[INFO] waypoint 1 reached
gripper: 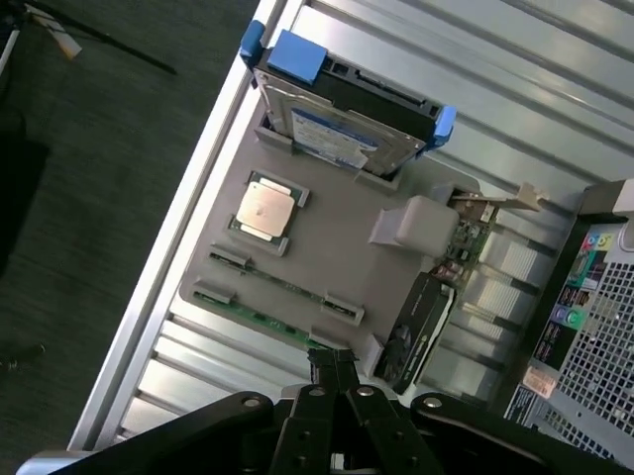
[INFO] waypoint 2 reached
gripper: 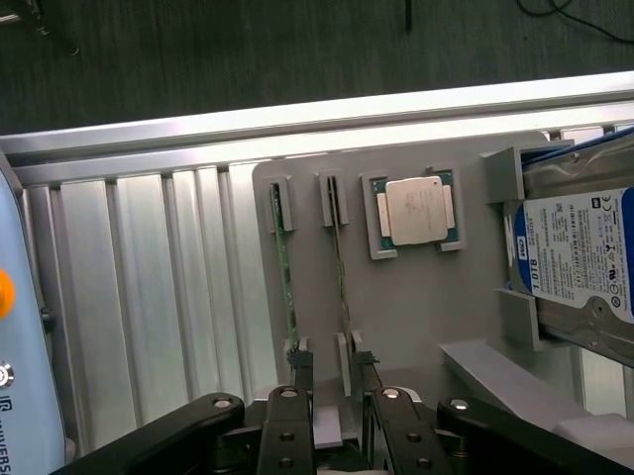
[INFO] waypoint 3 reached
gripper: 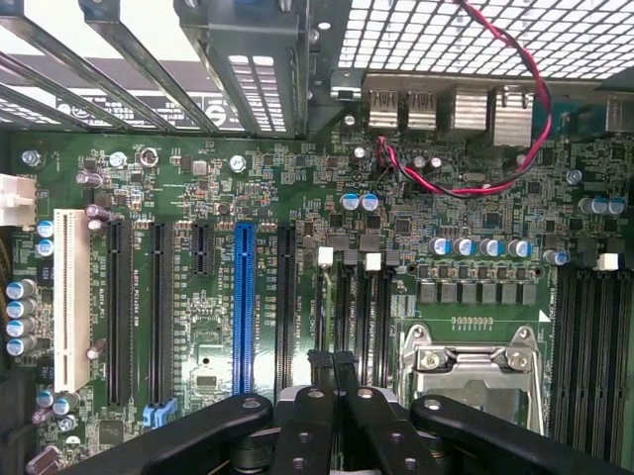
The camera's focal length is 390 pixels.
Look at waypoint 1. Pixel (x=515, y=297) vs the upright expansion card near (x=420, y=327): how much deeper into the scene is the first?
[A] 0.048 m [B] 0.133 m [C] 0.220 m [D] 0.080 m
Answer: D
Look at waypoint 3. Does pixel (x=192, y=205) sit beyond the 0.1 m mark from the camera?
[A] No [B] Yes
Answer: B
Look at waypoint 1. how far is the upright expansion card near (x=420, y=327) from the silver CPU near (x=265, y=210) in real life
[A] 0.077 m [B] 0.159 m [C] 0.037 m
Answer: B
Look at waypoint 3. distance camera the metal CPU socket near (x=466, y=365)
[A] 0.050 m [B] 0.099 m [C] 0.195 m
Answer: C
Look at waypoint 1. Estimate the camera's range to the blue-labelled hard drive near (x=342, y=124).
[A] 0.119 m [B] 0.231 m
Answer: B
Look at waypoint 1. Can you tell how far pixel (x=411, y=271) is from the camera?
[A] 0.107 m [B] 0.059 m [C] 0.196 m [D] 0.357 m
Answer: D
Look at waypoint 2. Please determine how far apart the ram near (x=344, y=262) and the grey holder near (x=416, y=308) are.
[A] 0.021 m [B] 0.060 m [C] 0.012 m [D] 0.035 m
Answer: B
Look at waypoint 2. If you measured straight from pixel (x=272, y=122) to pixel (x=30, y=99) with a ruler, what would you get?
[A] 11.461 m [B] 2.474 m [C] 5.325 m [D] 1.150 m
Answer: D
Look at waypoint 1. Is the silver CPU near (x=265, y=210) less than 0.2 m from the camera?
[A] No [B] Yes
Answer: A
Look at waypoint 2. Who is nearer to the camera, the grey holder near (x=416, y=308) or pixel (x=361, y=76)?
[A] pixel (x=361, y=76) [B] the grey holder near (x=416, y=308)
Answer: B
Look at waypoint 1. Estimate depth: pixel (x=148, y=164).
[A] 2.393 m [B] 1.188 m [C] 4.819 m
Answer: B
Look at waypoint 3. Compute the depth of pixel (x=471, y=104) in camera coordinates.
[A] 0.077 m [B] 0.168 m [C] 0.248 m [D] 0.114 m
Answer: B
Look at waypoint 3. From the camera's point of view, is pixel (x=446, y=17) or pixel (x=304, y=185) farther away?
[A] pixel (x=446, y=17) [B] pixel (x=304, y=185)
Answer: B
